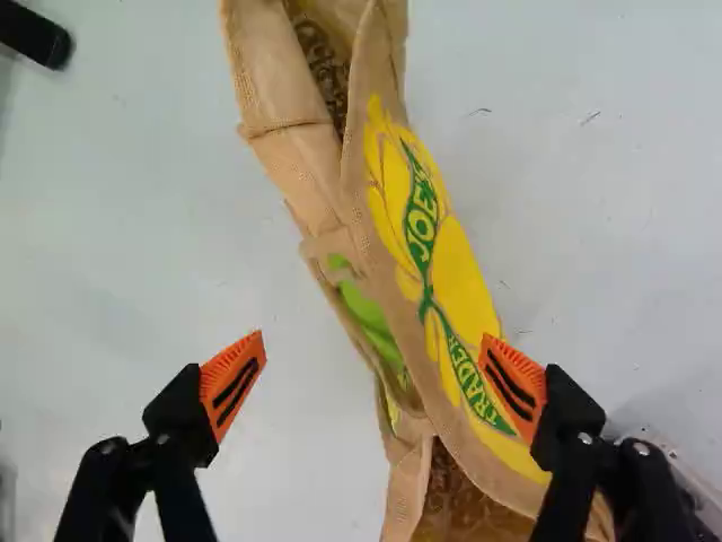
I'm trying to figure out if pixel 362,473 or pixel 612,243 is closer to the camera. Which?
Should be pixel 612,243.
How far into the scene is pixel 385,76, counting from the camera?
I'd estimate 17.5 centimetres.
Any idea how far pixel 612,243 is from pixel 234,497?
Straight line: 90.7 centimetres.
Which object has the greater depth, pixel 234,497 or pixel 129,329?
It would be pixel 234,497.
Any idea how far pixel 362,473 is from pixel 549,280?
approx 52.4 centimetres
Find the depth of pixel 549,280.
It's roughly 44.8 centimetres from the lens.
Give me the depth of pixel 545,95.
About 38.9 centimetres from the camera.
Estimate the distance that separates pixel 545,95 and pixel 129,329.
Roughly 82.8 centimetres.
